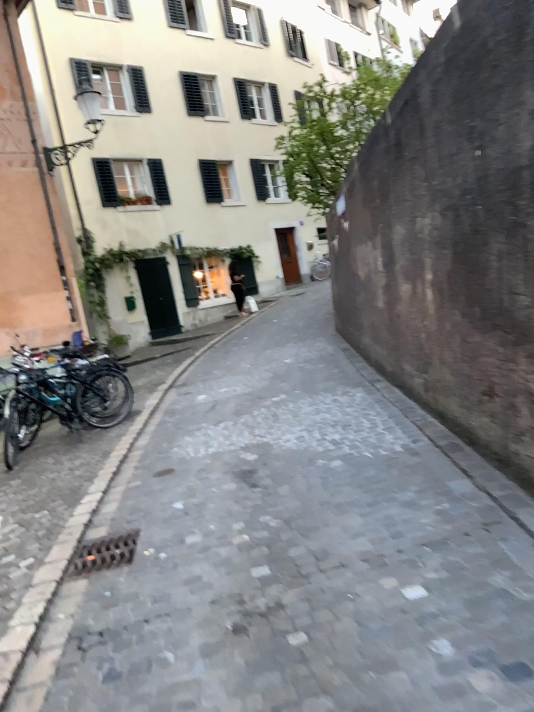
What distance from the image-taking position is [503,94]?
9.55ft

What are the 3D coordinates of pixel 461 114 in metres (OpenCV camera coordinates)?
(1.16, -1.39, 3.51)

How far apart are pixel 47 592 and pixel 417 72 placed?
4.28 meters

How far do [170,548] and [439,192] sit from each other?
292 cm

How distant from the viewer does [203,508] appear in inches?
152

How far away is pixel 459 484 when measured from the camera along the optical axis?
3398mm

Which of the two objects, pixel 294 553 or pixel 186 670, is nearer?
pixel 186 670

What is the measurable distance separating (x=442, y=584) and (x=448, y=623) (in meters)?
0.26

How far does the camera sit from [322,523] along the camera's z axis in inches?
130

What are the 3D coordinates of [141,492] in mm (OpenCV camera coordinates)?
(-926, 1077, 4422)

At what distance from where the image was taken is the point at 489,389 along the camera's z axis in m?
3.52

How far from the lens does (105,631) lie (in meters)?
2.66

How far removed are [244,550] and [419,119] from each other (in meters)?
3.33

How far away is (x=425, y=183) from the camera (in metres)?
4.42

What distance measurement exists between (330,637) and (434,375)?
273 cm

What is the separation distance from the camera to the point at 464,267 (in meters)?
3.75

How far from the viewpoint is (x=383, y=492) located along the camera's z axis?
3.52 metres

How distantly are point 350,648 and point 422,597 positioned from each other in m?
0.39

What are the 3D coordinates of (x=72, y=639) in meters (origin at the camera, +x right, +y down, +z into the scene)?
(-0.87, 1.30, 2.65)
